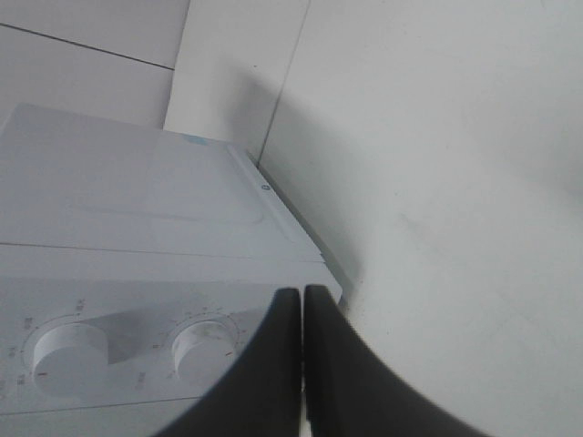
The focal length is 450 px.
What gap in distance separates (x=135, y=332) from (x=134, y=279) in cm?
3.7

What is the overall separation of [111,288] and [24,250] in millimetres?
47

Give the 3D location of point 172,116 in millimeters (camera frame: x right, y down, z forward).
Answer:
(-233, -167, 890)

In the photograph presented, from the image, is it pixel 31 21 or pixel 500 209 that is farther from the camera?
pixel 31 21

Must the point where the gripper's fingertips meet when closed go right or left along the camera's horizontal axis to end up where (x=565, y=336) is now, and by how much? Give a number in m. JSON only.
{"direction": "right", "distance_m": 0.116}

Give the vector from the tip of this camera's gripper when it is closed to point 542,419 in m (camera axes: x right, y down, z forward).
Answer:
(0.107, 0.062, 0.077)

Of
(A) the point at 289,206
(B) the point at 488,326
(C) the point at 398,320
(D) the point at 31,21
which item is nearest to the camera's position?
(B) the point at 488,326

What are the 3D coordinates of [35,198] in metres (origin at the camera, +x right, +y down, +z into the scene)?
(-0.156, -0.002, 0.280)

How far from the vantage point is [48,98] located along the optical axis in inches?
33.34

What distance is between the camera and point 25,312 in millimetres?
236

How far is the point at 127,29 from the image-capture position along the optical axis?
0.846m

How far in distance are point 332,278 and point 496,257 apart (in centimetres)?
12.0

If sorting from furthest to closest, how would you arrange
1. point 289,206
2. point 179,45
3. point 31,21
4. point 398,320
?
point 179,45
point 31,21
point 289,206
point 398,320

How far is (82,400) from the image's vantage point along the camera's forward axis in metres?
0.275

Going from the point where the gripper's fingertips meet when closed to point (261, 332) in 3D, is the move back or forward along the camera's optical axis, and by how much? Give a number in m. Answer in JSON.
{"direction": "back", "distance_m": 0.029}

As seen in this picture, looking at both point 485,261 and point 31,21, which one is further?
point 31,21

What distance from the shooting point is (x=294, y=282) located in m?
0.302

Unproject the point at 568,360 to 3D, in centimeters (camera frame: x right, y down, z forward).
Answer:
(11.6, 6.7, 19.2)

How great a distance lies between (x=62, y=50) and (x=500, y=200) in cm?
82.8

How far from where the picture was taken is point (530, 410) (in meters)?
0.203

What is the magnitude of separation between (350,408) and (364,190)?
27.6 centimetres

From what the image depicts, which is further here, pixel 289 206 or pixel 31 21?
pixel 31 21

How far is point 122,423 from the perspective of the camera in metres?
0.296

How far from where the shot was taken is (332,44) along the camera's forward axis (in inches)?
16.43

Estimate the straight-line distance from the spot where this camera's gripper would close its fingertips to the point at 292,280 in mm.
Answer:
185

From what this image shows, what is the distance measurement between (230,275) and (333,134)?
0.536 feet

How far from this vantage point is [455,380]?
0.240 meters
